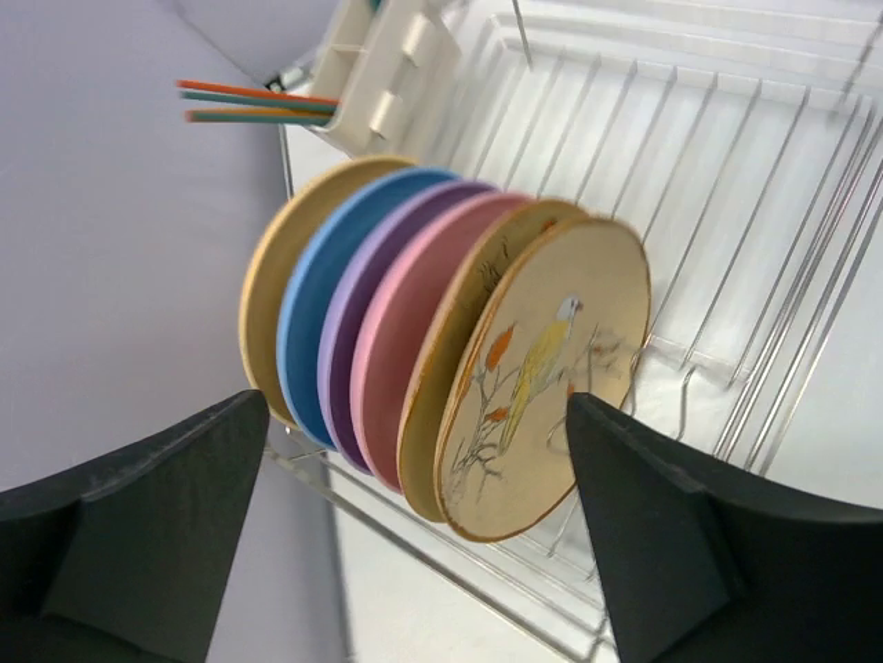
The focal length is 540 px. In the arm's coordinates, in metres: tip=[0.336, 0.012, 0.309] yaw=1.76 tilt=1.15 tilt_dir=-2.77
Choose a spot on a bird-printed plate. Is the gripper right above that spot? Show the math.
Bird-printed plate: at (547, 375)
Going straight down, the gripper lands at: (552, 437)
Gap right in the picture ≈ 0.003 m
Gap up in the picture ≈ 0.035 m
Picture right, in the arm's axes = (cos(yaw), sin(yaw)) = (cos(1.76), sin(1.76)) = (-0.188, 0.982)
Picture up, in the arm's axes = (-sin(yaw), cos(yaw)) = (-0.982, -0.188)
Move = gap right × picture right + gap up × picture up = 0.003 × (-0.188, 0.982) + 0.035 × (-0.982, -0.188) = (-0.035, -0.004) m
Goal = tip + move = (0.336, 0.012) + (-0.035, -0.004) = (0.301, 0.008) m
Distance to move = √((-0.035)² + (-0.004)²) = 0.035 m
Lined up (within 0.02 m)? 0.035 ≥ 0.02, so no
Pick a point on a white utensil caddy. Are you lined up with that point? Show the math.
White utensil caddy: at (393, 69)
Going straight down, the gripper lands at: (552, 437)
Gap right in the picture ≈ -0.093 m
Gap up in the picture ≈ 0.258 m
Picture right, in the arm's axes = (cos(yaw), sin(yaw)) = (cos(1.76), sin(1.76)) = (-0.188, 0.982)
Picture up, in the arm's axes = (-sin(yaw), cos(yaw)) = (-0.982, -0.188)
Move = gap right × picture right + gap up × picture up = -0.093 × (-0.188, 0.982) + 0.258 × (-0.982, -0.188) = (-0.236, -0.140) m
Goal = tip + move = (0.336, 0.012) + (-0.236, -0.140) = (0.100, -0.128) m
Distance to move = √((-0.236)² + (-0.140)²) = 0.274 m
Lined up (within 0.02 m)? 0.274 ≥ 0.02, so no
